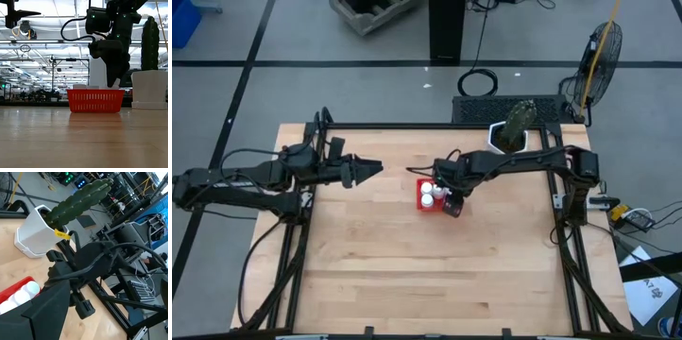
Where does the basket at (1, 298) sit, left or right, with respect to the gripper?
A. right
B. left
B.
Can you tell how far the basket at (1, 298) is from the camera?
A. 4.6 in
B. 12.1 in
C. 7.4 in
B.
